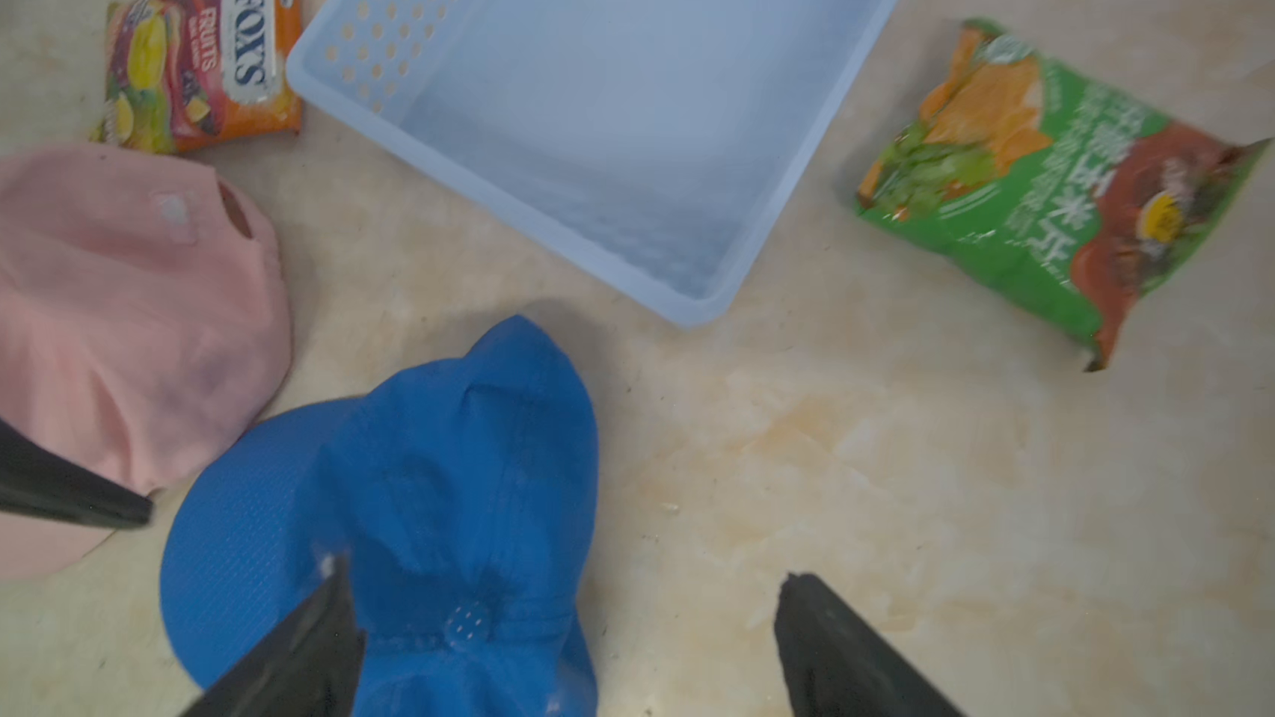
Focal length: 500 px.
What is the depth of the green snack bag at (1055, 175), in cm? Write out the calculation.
Physical size ≈ 10.4 cm
Edge pixels: (983, 283), (1114, 87)
Apparent size = √((1114 - 983)² + (283 - 87)²) = 236 px
Depth = focal length · physical size / apparent size = 500 · 10.4 / 236 = 22.0 cm
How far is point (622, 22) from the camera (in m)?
0.32
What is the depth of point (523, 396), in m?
0.23
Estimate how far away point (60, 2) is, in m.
0.41
